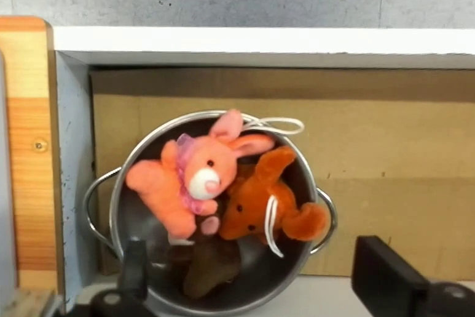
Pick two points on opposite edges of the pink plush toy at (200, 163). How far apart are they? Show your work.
True size: about 7.2 cm
Endpoints: (151, 210), (243, 123)
Apparent size = sqrt((243 - 151)^2 + (210 - 123)^2) = 127 px
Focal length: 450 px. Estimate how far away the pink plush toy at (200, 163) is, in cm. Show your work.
Distance = focal length * true size / apparent size = 450 * 7.2 / 127 = 25.5 cm
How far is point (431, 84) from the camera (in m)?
0.285
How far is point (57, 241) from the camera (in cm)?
23.8
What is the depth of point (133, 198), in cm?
27.4
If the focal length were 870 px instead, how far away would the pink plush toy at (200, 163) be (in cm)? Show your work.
Distance = focal length * true size / apparent size = 870 * 7.2 / 127 = 49.3 cm
